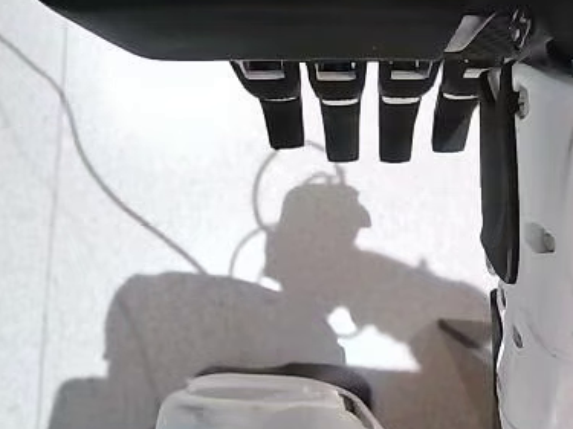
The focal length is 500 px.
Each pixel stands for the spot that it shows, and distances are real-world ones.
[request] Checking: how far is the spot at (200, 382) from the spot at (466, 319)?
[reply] approx. 26.9 centimeters
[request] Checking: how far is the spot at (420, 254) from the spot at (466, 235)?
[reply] approx. 5.6 centimeters
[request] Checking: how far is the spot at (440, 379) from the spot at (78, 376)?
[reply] approx. 35.0 centimeters
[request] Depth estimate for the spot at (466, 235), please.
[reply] approx. 52.1 centimeters
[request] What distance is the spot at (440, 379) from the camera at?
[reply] approx. 49.5 centimeters
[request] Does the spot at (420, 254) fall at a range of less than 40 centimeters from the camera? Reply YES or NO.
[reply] NO
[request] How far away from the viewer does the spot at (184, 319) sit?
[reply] approx. 51.7 centimeters
